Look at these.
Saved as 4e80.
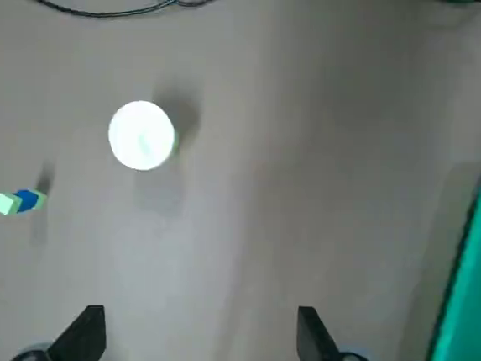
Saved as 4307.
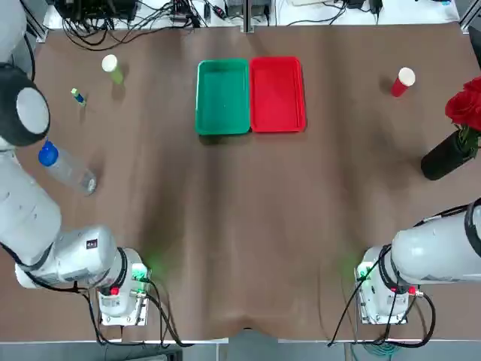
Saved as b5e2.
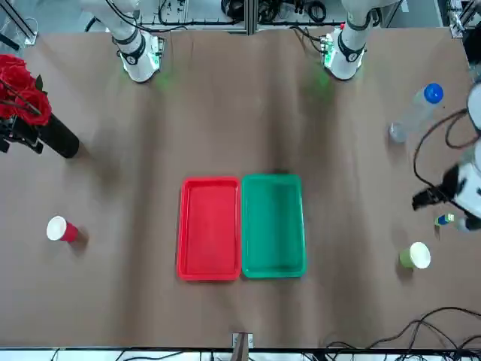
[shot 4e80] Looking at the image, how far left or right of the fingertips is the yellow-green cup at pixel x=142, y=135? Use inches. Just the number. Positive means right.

-3.3

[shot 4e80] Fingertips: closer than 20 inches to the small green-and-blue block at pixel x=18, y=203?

Yep.

